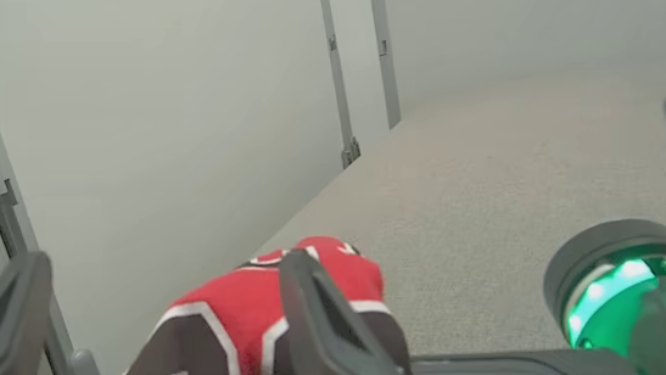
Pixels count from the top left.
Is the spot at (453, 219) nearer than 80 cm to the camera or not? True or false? True.
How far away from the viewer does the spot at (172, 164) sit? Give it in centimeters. 96.4 cm.
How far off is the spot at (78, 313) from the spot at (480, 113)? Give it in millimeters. 674 mm.
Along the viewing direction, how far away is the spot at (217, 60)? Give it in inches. 43.1 in.
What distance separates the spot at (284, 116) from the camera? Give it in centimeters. 132.6 cm.
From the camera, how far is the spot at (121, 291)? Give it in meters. 0.843 m.
